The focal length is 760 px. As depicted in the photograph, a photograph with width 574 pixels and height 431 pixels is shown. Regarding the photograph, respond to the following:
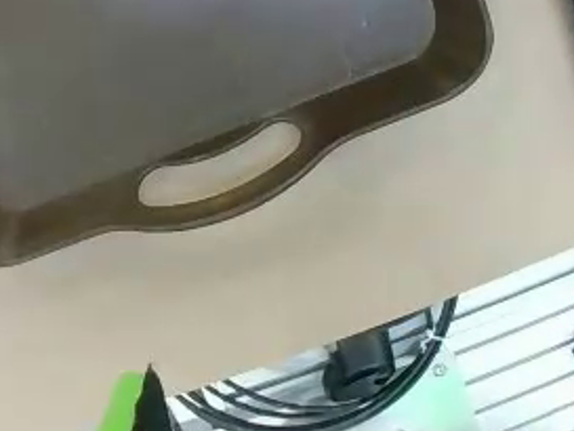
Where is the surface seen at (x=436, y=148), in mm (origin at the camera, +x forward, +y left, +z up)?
(375, -75, 33)

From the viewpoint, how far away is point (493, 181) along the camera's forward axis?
382 millimetres

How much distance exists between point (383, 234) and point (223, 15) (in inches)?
5.38

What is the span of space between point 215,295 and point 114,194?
0.076 meters

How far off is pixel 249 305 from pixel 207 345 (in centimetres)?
3.4

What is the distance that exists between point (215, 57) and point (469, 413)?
0.374 metres

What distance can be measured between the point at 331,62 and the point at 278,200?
0.074m

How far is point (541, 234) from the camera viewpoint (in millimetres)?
391

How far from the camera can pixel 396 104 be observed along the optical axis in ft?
1.142

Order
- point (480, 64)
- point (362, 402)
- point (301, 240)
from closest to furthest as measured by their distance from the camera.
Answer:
point (480, 64) < point (301, 240) < point (362, 402)

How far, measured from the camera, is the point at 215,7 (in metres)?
0.348

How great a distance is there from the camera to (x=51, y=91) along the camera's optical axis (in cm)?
36.0

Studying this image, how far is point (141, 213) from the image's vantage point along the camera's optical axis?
35.8cm

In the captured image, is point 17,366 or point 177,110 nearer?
point 177,110

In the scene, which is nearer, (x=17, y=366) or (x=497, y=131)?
(x=497, y=131)

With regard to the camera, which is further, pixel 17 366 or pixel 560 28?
pixel 17 366

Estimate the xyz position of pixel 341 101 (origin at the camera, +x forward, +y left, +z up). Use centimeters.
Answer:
(35.9, -2.6, 5.4)

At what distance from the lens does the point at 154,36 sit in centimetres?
35.2

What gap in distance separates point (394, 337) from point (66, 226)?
27.7 centimetres

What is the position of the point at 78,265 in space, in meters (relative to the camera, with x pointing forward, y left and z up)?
(0.393, 0.110, -0.028)

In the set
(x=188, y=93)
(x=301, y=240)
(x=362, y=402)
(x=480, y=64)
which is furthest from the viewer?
(x=362, y=402)

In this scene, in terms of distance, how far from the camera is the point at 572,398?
0.596 metres

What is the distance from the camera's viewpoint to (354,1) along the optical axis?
1.146 feet
